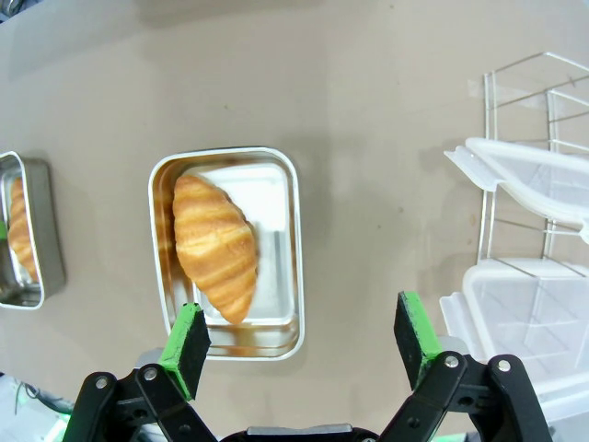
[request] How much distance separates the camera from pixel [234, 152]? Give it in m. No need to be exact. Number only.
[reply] 0.26
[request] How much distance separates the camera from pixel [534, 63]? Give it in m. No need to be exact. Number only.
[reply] 0.27
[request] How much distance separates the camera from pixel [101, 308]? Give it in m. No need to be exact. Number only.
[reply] 0.35
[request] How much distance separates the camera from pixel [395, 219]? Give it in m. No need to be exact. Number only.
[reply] 0.31
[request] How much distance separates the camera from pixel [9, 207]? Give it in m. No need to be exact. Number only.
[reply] 0.34
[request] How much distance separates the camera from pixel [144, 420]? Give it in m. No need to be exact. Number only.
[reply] 0.08
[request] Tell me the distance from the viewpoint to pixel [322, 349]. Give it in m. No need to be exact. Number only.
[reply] 0.34
